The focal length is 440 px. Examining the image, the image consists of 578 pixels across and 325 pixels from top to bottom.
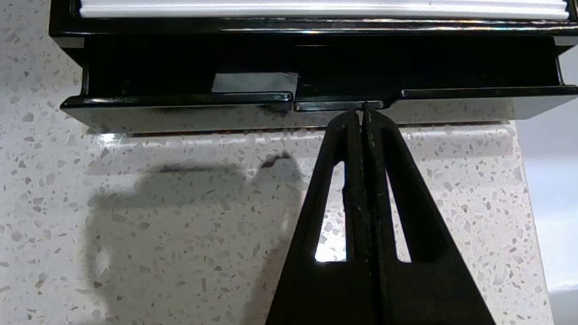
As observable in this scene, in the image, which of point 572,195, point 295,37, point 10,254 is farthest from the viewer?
point 572,195

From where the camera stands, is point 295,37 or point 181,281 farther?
point 181,281

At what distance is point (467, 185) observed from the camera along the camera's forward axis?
24.1 cm

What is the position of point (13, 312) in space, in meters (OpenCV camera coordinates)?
(-0.124, 0.068, 0.213)

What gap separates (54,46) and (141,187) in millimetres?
89

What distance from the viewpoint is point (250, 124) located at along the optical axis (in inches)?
8.40

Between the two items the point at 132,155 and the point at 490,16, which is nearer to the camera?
the point at 490,16

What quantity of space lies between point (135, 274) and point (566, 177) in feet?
1.251

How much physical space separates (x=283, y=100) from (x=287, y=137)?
0.060 meters

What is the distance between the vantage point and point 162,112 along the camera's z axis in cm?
19.1

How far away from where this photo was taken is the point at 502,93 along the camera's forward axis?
0.616 ft

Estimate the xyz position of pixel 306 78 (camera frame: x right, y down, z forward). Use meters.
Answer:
(0.009, -0.042, 0.220)

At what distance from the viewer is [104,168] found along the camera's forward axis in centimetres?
22.9

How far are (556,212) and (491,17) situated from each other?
10.83 inches

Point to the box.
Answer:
[323,94]

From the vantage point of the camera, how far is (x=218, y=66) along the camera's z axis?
205 mm

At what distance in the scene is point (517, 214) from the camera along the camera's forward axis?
24.0 cm

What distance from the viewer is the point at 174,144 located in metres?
0.235
